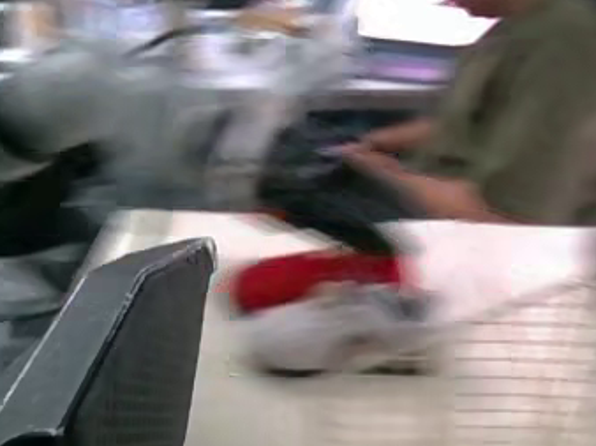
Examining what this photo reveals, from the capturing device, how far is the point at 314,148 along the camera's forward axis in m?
0.372

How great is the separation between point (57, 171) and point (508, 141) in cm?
59.8

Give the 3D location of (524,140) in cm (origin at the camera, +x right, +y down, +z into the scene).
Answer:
(29.2, -10.8, 85.3)

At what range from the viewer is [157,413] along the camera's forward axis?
0.268ft

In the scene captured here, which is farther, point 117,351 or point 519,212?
point 519,212

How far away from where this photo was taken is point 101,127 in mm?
406

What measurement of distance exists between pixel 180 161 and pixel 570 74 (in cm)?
63.7

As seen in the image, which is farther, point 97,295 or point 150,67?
point 150,67

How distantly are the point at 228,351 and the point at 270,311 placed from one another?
0.047 meters

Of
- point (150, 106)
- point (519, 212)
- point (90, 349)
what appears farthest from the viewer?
point (519, 212)

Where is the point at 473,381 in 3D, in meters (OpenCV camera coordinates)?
(0.131, 0.119, 0.497)

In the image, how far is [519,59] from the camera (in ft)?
2.862

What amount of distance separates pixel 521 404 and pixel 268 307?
8.59 inches

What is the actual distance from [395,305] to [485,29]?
0.591 m

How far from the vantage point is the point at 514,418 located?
458 millimetres

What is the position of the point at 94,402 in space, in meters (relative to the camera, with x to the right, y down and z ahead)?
(-0.019, 0.017, 0.068)

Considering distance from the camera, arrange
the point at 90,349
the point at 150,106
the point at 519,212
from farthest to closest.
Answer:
the point at 519,212 > the point at 150,106 > the point at 90,349

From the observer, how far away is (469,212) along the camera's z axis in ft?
2.859

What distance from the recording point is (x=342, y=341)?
498 millimetres

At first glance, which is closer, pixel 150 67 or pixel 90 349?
pixel 90 349

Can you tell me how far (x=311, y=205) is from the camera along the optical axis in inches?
14.41

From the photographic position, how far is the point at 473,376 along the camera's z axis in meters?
0.503
